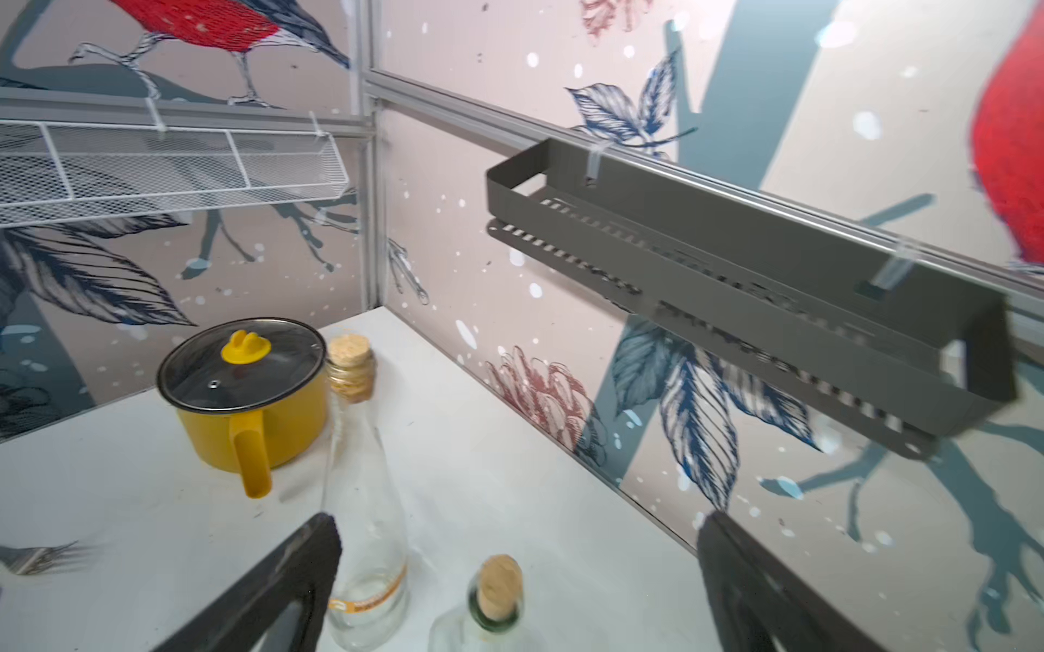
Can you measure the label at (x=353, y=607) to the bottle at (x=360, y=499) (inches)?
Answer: Around 4.5 inches.
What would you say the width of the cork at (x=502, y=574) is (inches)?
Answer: Around 0.9 inches.
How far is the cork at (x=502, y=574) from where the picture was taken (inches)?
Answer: Around 7.2 inches.
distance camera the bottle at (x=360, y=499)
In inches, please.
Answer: Around 10.1 inches.
